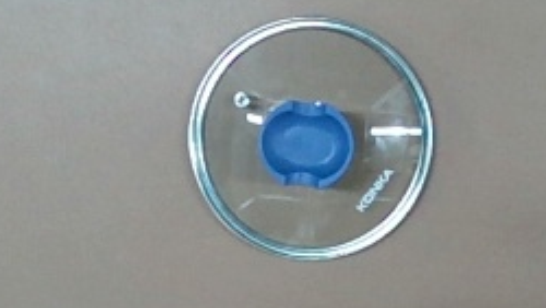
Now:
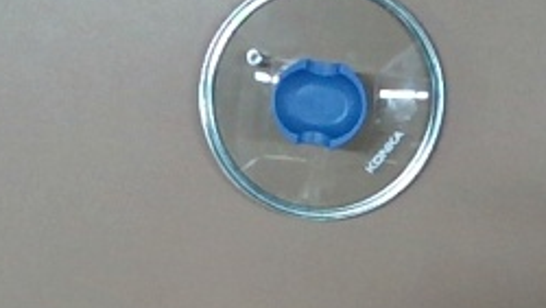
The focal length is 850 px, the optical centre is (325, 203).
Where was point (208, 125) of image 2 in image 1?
[199, 169]
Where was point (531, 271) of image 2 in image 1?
[528, 306]
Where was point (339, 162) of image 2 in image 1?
[331, 201]
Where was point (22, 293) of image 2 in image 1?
out of view
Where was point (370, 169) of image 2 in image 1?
[361, 207]
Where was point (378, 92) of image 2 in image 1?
[368, 131]
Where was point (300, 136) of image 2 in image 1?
[288, 177]
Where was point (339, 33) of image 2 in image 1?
[326, 73]
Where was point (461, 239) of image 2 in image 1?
[456, 275]
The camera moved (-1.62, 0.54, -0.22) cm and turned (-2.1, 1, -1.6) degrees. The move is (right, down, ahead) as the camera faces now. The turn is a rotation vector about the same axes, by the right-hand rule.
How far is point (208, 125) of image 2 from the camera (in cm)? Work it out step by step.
In image 1: (199, 169)
Lens distortion: small
Without the rotation = (199, 169) rotated by (2.1, -1, 1.6) degrees = (185, 134)
Disparity in x = 185 - 208 = -23 px
Pixels from centre = 185 - 325 = -140 px
Depth = (focal length · move right - pixels from centre · move ahead) / disparity = (850 · (-1.62) - (-140) · (-0.22)) / (-23) = (-1377 - 30.8) / (-23) = -1407.8 / (-23) = 61.2 cm
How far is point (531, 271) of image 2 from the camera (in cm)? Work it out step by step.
In image 1: (528, 306)
Lens distortion: small
Without the rotation = (528, 306) rotated by (2.1, -1, 1.6) degrees = (509, 280)
Disparity in x = 509 - 531 = -22 px
Pixels from centre = 509 - 325 = 184 px
Depth = (focal length · move right - pixels from centre · move ahead) / disparity = (850 · (-1.62) - 184 · (-0.22)) / (-22) = (-1377 - (-40.48)) / (-22) = -1336.52 / (-22) = 60.8 cm
